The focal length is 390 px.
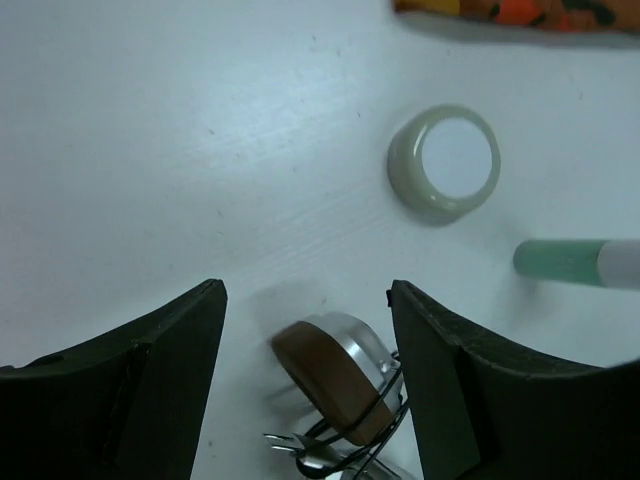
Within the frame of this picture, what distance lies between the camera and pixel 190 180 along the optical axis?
0.811 ft

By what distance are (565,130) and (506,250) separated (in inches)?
4.41

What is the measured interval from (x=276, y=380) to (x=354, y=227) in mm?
117

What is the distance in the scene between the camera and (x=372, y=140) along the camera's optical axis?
0.275m

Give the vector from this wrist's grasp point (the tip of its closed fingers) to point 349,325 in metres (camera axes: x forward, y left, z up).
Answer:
(0.066, -0.020, -0.028)

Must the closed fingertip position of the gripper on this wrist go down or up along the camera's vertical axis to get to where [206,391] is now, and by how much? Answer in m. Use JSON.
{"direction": "down", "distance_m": 0.031}

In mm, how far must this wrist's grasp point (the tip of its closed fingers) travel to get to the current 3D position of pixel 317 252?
118

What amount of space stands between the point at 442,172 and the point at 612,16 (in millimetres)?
189

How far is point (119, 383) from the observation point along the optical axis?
0.072m

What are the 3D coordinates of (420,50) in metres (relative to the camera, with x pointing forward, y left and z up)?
(0.283, -0.071, 0.142)

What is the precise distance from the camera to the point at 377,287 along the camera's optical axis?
278 millimetres

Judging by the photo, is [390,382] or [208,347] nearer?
[208,347]

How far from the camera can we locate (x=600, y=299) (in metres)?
0.326

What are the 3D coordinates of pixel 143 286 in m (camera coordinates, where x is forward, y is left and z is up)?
(0.242, 0.111, -0.025)

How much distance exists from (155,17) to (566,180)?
1.063 ft

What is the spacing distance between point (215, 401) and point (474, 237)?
0.218 m

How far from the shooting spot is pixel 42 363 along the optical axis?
0.234ft

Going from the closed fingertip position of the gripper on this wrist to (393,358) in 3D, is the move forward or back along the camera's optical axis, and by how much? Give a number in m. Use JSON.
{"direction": "forward", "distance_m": 0.071}

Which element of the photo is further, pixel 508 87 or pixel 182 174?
pixel 508 87

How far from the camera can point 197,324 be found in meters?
0.116

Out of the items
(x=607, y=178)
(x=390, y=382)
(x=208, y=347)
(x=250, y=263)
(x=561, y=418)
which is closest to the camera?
(x=561, y=418)

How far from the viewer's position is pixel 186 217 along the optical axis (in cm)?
24.7

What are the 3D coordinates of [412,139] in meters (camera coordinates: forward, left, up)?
(0.255, -0.058, 0.069)

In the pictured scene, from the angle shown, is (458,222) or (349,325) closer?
(349,325)

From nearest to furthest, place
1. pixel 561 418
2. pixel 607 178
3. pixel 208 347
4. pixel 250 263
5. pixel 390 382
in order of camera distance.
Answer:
1. pixel 561 418
2. pixel 208 347
3. pixel 390 382
4. pixel 250 263
5. pixel 607 178

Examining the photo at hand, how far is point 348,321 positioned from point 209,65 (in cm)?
18.2

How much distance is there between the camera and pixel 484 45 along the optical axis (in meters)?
0.295
